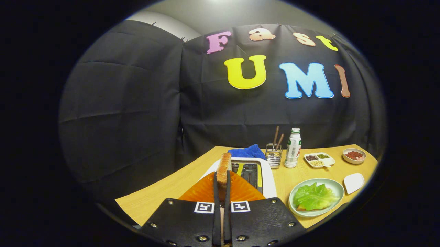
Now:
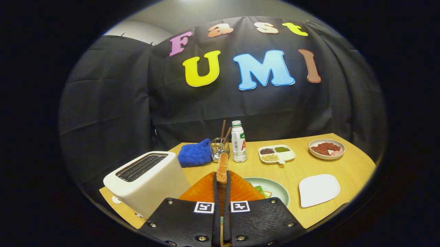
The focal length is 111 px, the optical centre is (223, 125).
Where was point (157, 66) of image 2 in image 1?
[192, 61]
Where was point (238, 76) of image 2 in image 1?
[284, 84]
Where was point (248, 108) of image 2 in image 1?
[293, 116]
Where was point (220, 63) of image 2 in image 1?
[266, 68]
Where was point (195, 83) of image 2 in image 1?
[239, 85]
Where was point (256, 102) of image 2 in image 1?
[300, 110]
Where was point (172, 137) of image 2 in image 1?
[204, 139]
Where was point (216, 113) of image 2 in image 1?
[260, 118]
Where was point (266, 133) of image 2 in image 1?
[305, 141]
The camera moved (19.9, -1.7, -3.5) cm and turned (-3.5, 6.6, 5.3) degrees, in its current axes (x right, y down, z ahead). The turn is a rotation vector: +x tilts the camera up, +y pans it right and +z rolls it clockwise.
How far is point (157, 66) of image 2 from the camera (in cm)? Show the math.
Match in image 1: (192, 61)
Lens distortion: too large to triangulate
Depth: about 74.9 cm
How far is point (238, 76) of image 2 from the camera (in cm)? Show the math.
Match in image 1: (284, 84)
Lens distortion: too large to triangulate
Depth: about 63.0 cm
